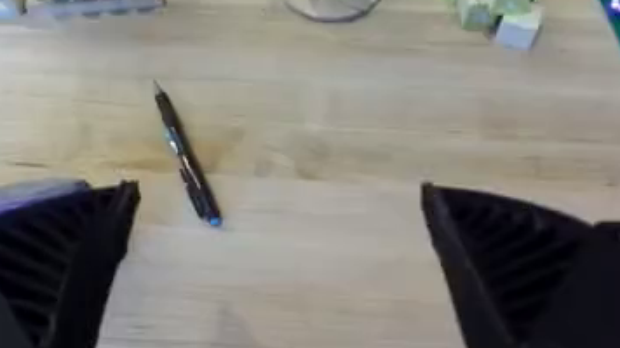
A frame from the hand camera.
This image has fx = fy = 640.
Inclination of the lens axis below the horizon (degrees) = 61
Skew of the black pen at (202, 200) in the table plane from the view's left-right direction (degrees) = 64
